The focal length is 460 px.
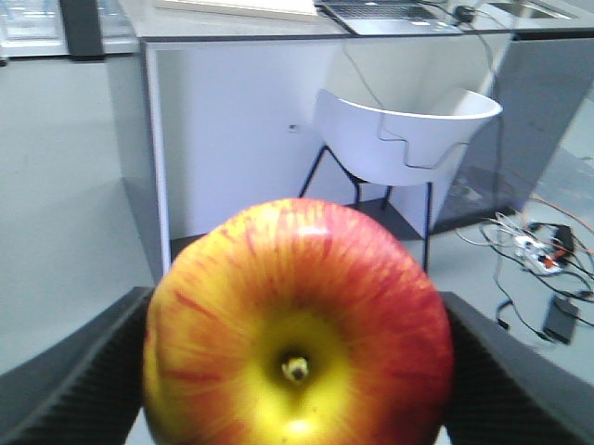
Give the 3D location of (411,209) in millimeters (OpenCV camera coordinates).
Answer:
(529, 6, 2094)

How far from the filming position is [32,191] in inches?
75.71

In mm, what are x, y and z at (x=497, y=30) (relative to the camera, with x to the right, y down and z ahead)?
(642, -569, 1465)

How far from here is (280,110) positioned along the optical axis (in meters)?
1.613

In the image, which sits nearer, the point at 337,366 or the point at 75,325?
the point at 337,366

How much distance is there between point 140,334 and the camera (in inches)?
4.15

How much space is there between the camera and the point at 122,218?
1867 millimetres

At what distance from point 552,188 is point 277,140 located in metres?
1.714

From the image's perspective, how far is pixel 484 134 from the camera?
1.782 meters

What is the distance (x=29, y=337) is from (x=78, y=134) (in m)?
1.183

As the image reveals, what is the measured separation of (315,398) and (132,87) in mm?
1305

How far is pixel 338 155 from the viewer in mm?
1564

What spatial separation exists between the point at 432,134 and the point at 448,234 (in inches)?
35.31

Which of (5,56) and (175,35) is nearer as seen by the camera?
(175,35)

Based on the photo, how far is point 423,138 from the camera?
4.444 feet

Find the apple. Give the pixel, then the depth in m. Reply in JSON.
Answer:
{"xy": [306, 307], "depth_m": 0.098}

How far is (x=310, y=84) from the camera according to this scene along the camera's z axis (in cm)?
158.9

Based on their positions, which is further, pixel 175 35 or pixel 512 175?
pixel 512 175
